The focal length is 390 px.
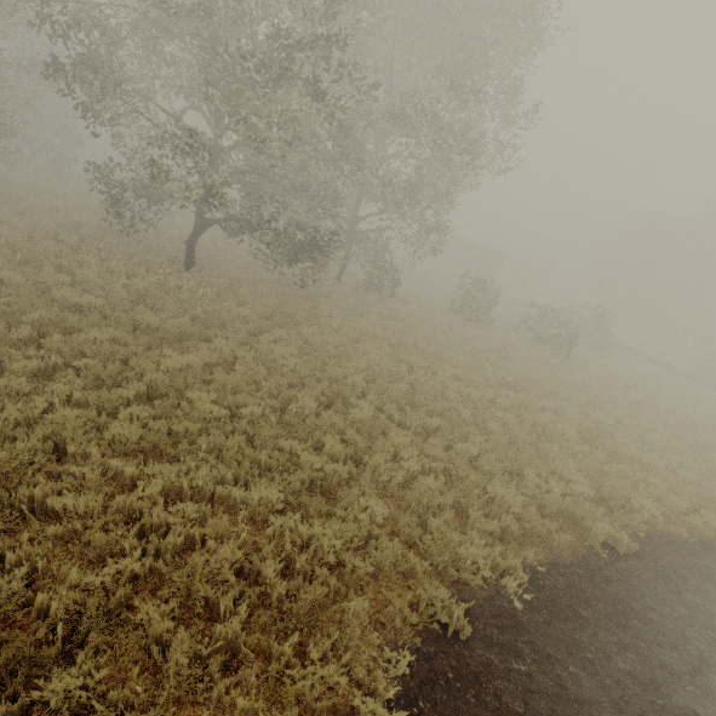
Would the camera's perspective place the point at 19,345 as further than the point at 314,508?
Yes

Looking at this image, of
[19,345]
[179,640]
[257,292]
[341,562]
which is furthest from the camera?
[257,292]

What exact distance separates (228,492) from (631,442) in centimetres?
1247

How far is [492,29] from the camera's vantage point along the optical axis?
16750mm

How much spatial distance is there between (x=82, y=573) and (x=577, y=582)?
293 inches

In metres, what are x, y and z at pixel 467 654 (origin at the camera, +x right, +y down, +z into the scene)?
(1.39, 3.80, 4.92)

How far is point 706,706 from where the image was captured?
17.5ft

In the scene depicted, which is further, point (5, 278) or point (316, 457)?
point (5, 278)

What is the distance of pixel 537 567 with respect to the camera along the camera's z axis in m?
6.77

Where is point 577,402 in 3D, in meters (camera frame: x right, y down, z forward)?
(8.59, 1.79, 15.47)

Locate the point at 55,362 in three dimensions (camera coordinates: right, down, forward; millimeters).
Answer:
(-6102, 106, 7615)

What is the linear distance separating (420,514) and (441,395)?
5303mm

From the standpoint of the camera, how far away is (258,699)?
12.2 ft

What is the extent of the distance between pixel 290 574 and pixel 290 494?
1.30m

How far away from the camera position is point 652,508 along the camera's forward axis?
8943mm

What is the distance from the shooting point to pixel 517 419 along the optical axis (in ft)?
36.6

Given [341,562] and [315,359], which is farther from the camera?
[315,359]

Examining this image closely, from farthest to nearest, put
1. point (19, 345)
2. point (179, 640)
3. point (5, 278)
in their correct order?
point (5, 278) → point (19, 345) → point (179, 640)

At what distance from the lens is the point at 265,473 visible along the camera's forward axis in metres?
6.71

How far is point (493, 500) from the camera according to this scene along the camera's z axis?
26.6ft
